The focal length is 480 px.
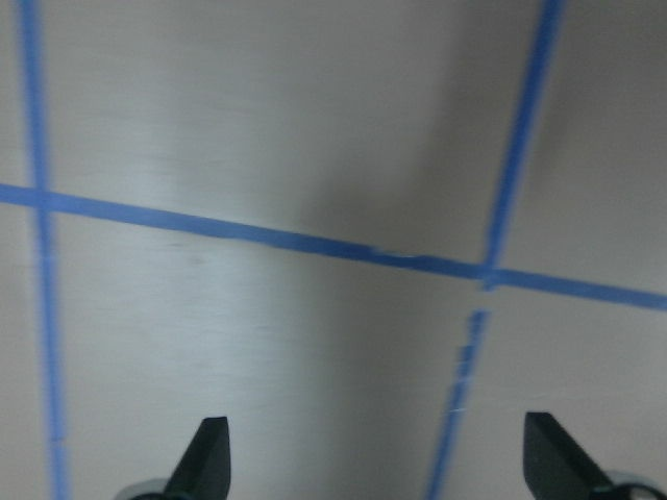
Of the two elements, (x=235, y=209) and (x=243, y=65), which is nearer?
(x=243, y=65)

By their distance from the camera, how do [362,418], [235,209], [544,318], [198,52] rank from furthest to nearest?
[362,418] → [544,318] → [235,209] → [198,52]

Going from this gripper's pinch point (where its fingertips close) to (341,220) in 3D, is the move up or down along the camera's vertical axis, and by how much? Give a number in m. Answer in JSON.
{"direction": "up", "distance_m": 0.074}

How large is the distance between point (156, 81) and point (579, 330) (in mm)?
264

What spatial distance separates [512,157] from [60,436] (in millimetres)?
311

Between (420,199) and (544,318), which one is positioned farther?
(544,318)

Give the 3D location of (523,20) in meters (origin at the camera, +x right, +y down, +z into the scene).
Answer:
(0.088, -0.109, 0.226)

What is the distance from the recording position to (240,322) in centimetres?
27.4

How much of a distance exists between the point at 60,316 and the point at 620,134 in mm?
314

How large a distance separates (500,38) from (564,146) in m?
0.06

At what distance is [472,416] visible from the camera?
29.7 cm

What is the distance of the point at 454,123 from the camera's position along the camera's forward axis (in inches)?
9.48

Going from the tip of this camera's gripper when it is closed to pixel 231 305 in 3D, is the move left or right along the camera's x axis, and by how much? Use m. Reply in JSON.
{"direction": "left", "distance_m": 0.071}

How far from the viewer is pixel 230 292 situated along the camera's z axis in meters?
0.27

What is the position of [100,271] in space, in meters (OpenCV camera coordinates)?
(-0.128, 0.011, 0.262)

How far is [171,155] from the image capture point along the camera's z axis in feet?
0.80

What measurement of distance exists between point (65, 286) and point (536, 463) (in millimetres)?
246

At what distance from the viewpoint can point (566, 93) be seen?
23.7 cm

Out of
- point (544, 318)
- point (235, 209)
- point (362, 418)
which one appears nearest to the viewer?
point (235, 209)

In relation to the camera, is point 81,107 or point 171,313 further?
point 171,313

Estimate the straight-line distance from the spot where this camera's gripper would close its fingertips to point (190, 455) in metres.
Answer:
0.06

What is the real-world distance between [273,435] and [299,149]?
0.18 meters

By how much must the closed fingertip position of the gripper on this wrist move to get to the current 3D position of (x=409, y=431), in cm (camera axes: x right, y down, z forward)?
(3.3, 5.4, 14.0)

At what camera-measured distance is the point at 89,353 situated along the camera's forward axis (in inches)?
10.97

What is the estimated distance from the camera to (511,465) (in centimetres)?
31.0

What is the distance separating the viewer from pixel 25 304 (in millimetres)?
268

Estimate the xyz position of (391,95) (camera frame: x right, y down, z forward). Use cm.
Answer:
(2.7, -7.7, 23.6)
